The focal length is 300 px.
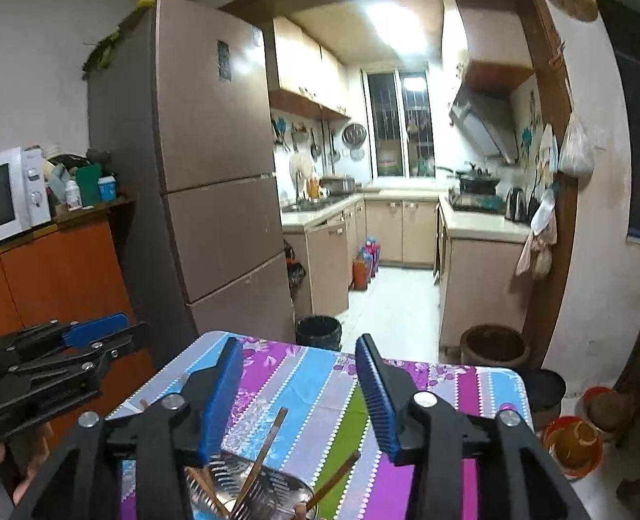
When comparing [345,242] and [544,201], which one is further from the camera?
[345,242]

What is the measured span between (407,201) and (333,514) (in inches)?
111.46

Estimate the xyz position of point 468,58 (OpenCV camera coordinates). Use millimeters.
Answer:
(763, -1019, 1089)

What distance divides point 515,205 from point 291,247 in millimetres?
1401

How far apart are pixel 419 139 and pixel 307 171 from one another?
139.6cm

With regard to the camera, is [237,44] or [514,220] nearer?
[237,44]

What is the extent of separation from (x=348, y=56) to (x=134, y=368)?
3.286 metres

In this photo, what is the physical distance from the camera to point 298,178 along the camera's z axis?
2.734 m

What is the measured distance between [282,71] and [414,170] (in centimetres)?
209.9

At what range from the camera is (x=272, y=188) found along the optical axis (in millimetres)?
1207

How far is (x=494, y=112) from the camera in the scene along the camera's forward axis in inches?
62.04

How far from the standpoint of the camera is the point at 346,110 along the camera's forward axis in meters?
2.875

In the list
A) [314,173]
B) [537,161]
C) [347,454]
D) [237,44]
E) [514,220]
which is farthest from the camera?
[314,173]

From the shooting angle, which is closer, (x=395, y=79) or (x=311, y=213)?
(x=311, y=213)

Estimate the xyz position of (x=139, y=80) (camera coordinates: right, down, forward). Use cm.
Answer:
(-55.5, -58.1, 67.7)

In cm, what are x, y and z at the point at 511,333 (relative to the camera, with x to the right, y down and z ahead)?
(103.3, 37.8, 130.8)

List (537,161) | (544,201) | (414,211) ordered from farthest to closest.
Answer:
(414,211), (537,161), (544,201)

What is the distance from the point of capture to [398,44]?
2.234 meters

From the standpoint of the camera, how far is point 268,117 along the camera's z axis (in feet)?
3.706

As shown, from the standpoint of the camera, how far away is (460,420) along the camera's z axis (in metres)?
0.066

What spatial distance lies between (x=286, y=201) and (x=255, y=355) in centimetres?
206.1

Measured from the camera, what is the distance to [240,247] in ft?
3.429

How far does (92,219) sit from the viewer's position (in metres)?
0.728
